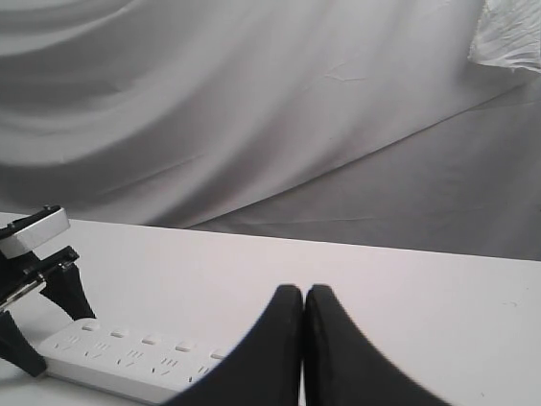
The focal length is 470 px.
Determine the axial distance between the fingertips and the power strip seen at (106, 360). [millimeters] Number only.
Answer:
284
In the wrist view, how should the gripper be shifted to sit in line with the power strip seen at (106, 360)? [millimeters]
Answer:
left 183, down 226
